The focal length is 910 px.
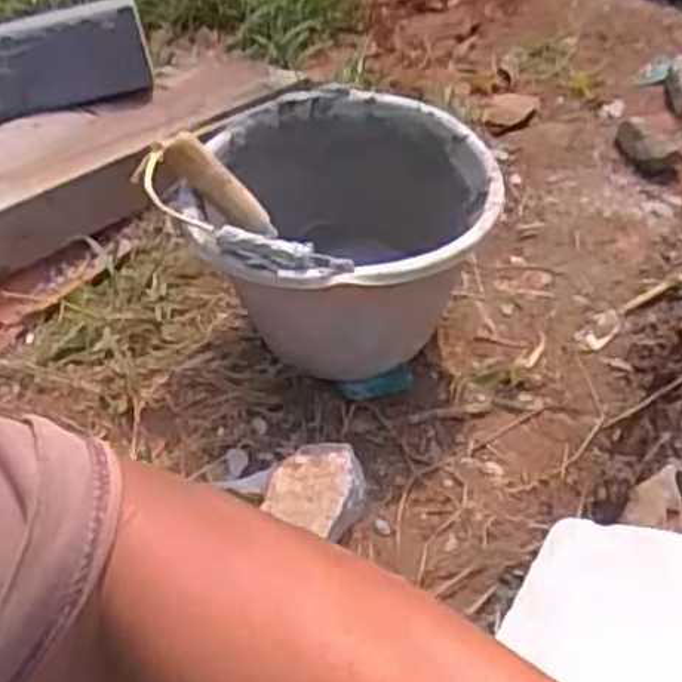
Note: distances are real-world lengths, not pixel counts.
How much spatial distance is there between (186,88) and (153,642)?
3.731 ft

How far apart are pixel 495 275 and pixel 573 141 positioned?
28.5 centimetres

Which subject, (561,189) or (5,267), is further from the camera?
(561,189)

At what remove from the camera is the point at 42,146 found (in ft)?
3.56

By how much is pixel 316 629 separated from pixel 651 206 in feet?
3.20

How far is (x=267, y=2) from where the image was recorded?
4.832 ft

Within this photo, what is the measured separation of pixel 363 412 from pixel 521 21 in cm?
94.4

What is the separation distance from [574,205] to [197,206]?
0.49m

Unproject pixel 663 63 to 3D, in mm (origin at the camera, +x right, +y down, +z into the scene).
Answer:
(481, -415, 1340)

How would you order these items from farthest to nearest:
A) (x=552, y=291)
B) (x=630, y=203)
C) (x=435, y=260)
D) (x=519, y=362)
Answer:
(x=630, y=203), (x=552, y=291), (x=519, y=362), (x=435, y=260)

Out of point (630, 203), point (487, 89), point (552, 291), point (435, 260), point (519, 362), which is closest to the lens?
point (435, 260)

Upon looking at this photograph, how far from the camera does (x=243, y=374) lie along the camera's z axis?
0.94 metres

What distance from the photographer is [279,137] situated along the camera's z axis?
937mm

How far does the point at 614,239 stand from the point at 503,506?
403 millimetres

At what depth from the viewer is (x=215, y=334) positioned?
0.97 metres

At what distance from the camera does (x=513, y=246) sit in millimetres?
1065

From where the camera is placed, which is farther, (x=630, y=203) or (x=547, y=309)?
(x=630, y=203)

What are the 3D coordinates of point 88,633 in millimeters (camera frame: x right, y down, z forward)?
(-67, 78, 242)

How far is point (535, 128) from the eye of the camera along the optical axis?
1.25 meters

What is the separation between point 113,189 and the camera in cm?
98.3

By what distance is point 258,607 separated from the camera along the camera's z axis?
236 millimetres

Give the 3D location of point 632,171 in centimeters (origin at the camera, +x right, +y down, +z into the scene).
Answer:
(37.4, -21.8, 115.5)

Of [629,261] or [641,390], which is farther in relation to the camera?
[629,261]
